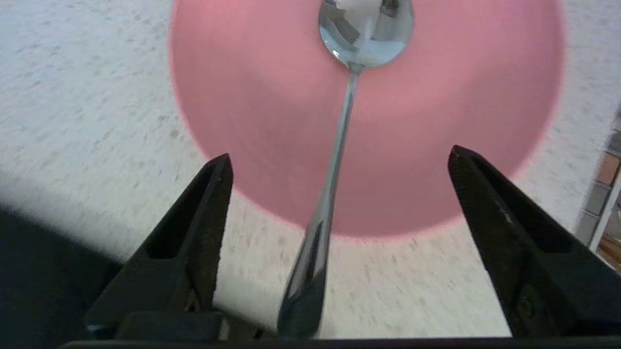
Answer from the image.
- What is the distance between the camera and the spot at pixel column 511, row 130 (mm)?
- Around 162 mm.
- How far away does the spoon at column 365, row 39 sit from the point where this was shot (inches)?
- Around 6.5 in.
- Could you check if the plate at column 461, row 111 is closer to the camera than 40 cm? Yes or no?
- Yes.
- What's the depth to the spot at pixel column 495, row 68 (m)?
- Around 0.169 m.
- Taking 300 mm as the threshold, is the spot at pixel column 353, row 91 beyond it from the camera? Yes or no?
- No.
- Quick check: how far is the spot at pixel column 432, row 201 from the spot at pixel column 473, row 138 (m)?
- Around 0.042 m.
